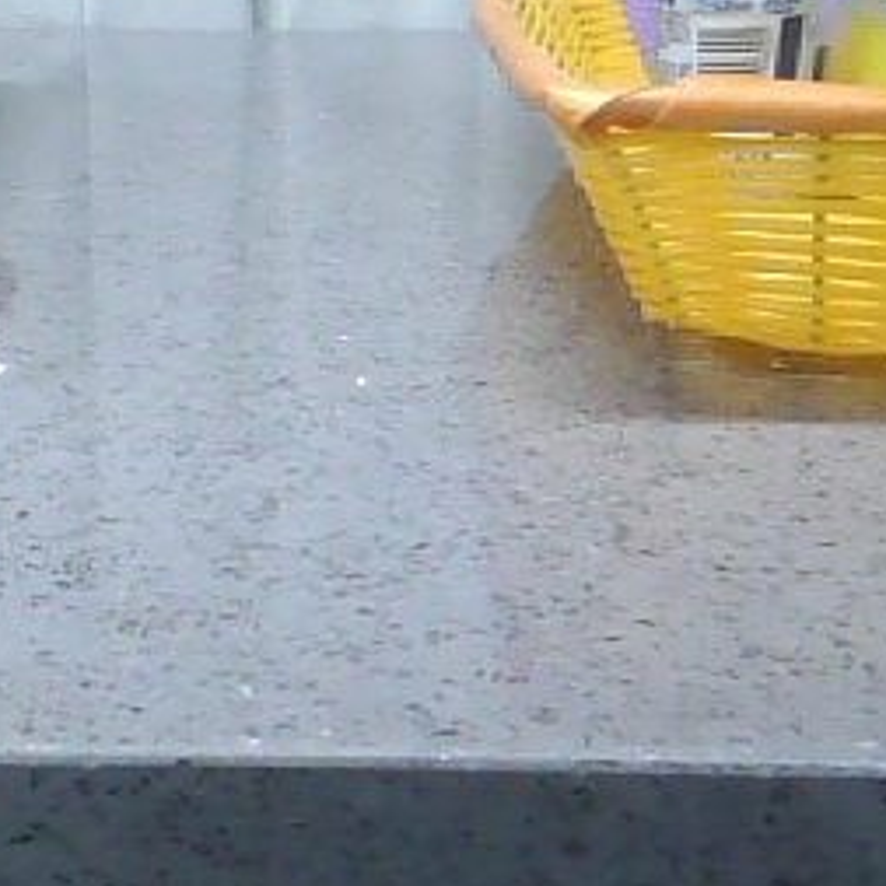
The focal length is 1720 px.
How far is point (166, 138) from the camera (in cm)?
85.5
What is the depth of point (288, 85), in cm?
85.7
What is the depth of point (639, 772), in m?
0.251
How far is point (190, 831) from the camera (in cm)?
25.6
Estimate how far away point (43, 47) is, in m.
0.845
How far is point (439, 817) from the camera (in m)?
0.254
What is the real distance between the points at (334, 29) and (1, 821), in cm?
64.8
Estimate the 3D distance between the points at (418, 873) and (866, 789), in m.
0.067
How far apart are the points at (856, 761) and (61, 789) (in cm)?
11.6
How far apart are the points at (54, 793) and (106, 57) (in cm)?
64.8
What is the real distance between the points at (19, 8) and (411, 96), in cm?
19.7
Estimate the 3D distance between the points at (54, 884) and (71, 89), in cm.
65.5
